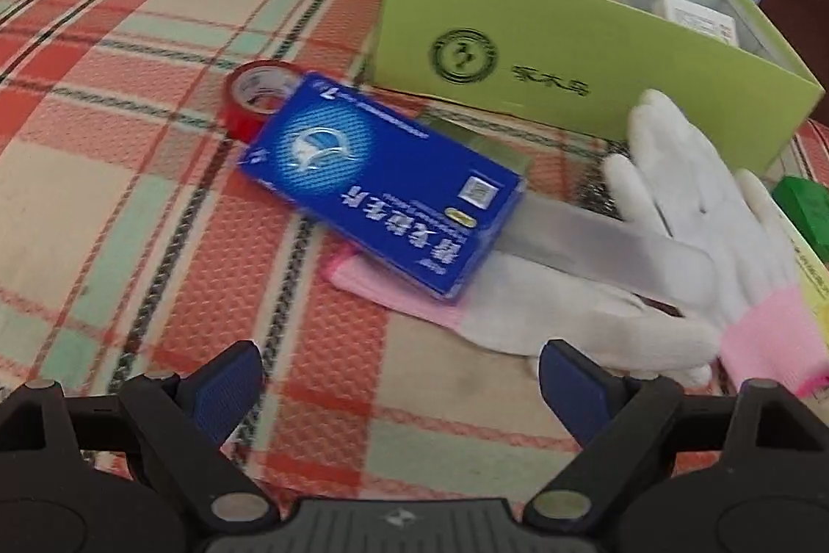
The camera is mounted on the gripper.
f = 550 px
Could the gripper sweep through the whole left half of the photo and hit the red tape roll?
Yes
Filling the blank in 'the red tape roll is to the ___ of the grey strip', which word makes it false, left or right?
Right
